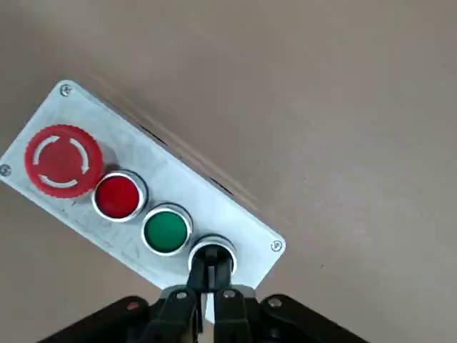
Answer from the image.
How much lateral travel brings the tool tip in line with the large red cap @ (61, 161)?
1) right 78 mm
2) left 78 mm
2)
